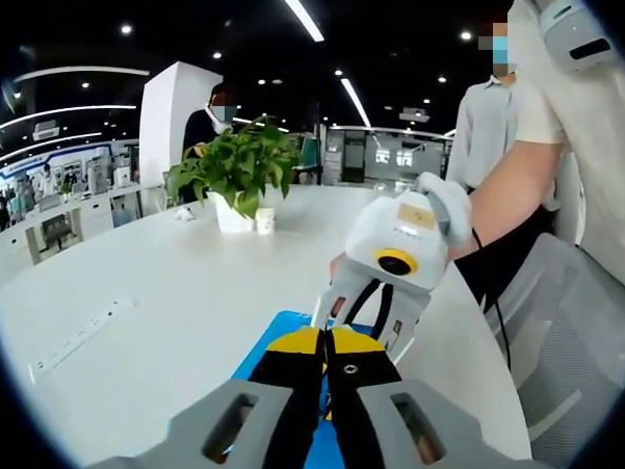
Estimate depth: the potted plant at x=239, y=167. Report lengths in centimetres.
About 51.0 cm
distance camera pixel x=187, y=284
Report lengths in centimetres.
About 35.6 cm
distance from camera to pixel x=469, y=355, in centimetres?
About 19.6 cm
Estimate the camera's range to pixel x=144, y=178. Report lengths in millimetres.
About 2480 mm
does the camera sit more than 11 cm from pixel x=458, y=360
Yes
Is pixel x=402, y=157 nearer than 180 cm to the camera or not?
No
